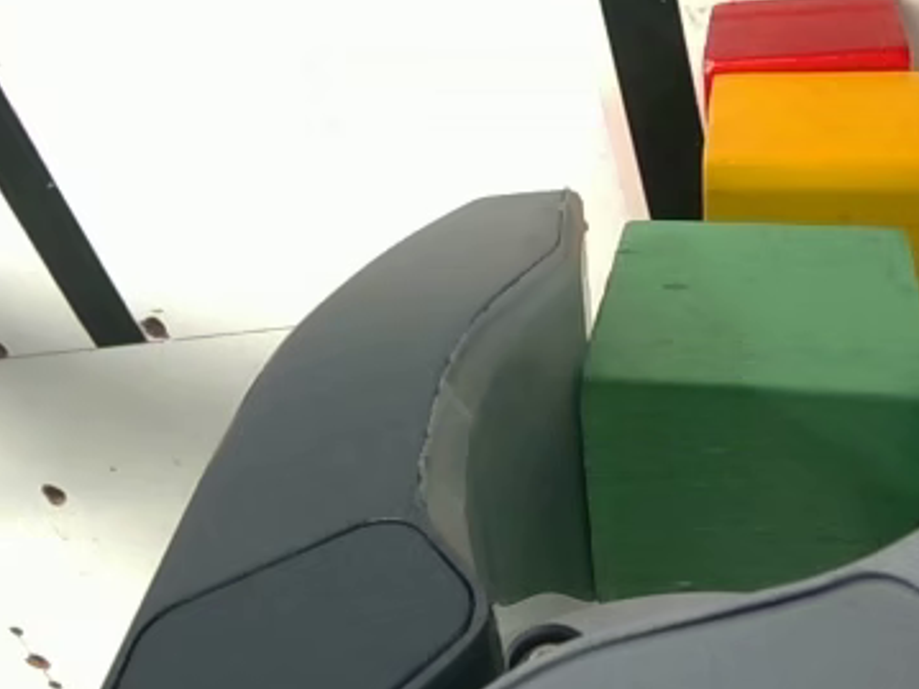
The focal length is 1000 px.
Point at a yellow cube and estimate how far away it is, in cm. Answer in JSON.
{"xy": [805, 149], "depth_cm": 16.9}
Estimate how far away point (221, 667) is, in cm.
6.6
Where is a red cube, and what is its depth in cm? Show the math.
Position in the image: (838, 29)
Edge pixels: (705, 56), (898, 21)
Span in pixels = sqrt((898 - 705)^2 + (56 - 21)^2) = 196 px
True span: about 4.2 cm
Depth = focal length * true span / span in pixels = 1000 * 4.2 / 196 = 21.4 cm
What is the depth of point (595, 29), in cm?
23.8
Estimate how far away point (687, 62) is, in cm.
23.9
